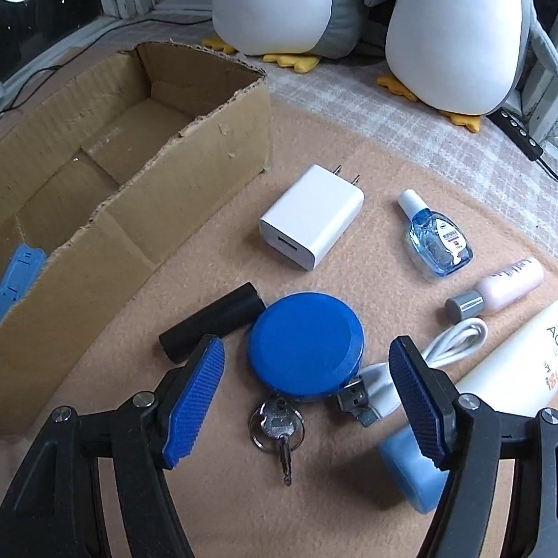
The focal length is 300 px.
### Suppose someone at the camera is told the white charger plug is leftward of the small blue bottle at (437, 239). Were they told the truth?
Yes

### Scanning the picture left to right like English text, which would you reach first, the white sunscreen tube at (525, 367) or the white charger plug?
The white charger plug

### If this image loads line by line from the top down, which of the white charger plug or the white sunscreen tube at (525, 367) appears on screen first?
The white charger plug

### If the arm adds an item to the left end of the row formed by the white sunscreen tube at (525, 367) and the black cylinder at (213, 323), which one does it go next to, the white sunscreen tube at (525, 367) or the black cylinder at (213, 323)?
The black cylinder

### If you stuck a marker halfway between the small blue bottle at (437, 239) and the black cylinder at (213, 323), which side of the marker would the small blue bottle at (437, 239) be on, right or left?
Right

